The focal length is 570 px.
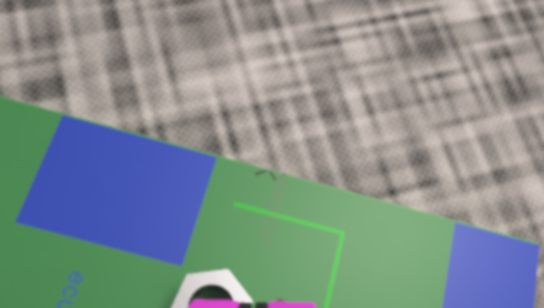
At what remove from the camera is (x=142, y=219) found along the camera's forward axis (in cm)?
17.0

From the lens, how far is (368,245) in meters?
0.171

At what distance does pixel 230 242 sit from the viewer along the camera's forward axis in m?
0.169

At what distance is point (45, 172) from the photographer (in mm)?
173

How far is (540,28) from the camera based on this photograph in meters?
0.222

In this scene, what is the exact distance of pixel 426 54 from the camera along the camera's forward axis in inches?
8.36

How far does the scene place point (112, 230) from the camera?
0.550 feet

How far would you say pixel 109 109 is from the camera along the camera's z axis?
194 millimetres

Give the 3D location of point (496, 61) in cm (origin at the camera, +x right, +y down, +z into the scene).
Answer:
(8.5, -3.5, 21.4)
